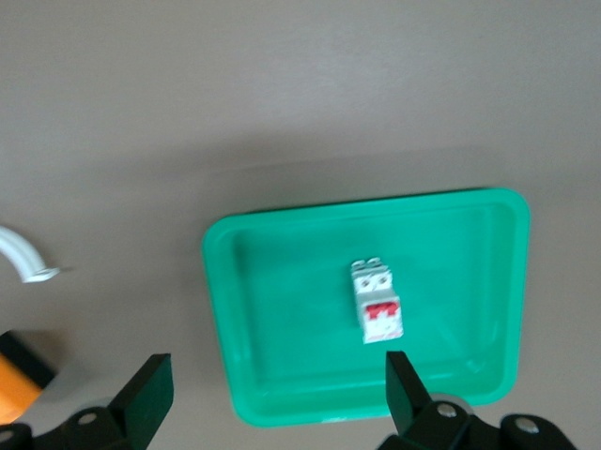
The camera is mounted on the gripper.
- How far do the fingertips need to slide left or right to match up with the breaker seen at 376,302? In centimetres, please.
- right 8.3 centimeters
